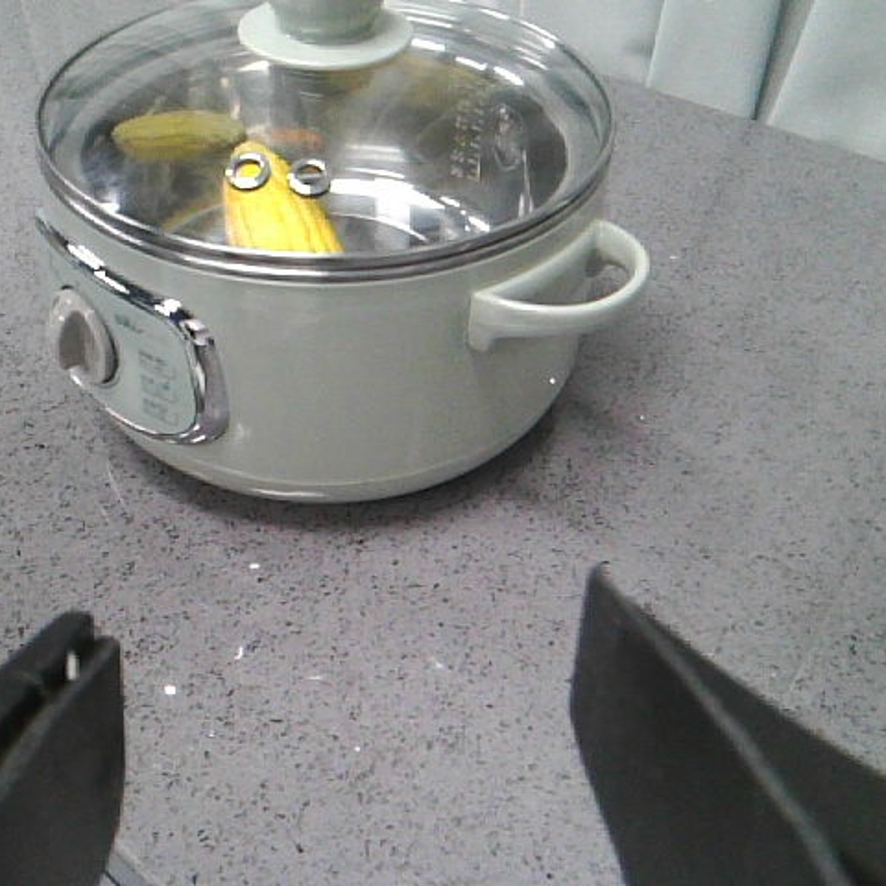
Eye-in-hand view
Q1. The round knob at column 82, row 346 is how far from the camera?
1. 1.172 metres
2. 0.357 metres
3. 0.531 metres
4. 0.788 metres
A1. 2. 0.357 metres

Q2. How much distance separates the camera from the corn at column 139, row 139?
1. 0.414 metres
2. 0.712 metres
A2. 1. 0.414 metres

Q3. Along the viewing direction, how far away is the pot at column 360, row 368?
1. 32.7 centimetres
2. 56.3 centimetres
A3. 1. 32.7 centimetres

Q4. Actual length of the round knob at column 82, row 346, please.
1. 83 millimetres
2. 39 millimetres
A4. 2. 39 millimetres

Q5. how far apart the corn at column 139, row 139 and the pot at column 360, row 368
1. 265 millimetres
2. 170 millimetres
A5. 2. 170 millimetres

